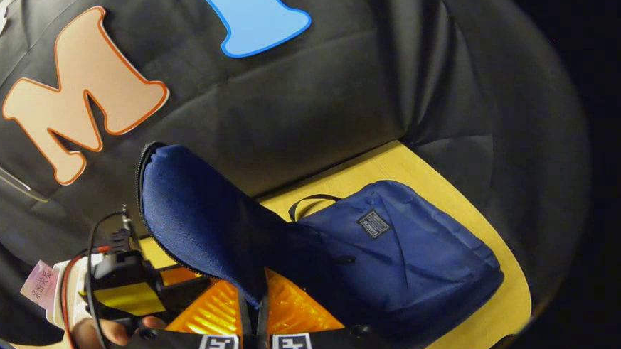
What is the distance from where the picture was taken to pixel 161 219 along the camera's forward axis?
98mm

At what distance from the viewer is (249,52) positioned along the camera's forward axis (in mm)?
305

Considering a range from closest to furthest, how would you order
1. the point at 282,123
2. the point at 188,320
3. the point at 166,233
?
the point at 188,320
the point at 166,233
the point at 282,123

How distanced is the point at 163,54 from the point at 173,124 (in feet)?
0.48

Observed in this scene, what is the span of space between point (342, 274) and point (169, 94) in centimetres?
40.6

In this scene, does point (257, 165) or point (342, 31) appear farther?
point (257, 165)

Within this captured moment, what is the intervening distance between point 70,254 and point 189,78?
0.83 m

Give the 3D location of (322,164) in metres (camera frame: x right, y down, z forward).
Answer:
(0.028, -0.025, 0.514)

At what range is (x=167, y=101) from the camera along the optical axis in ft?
1.00

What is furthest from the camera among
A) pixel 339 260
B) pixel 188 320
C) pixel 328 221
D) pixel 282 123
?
pixel 282 123

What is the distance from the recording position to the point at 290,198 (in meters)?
0.51

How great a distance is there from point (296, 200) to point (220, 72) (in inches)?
13.10

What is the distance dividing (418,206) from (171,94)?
0.44 metres

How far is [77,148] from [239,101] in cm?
35.6

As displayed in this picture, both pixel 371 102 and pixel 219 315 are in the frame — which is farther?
pixel 371 102

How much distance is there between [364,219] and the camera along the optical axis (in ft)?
1.07

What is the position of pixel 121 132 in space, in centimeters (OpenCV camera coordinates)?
(-33.7, -9.1, 29.9)

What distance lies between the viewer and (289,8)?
27.8cm

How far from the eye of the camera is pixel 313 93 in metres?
0.39

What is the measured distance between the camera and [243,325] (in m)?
0.07

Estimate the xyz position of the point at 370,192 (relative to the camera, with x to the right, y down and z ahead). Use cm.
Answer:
(10.0, 3.2, 36.3)

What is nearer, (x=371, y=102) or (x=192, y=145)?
(x=192, y=145)

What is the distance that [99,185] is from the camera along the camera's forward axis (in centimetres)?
34.0
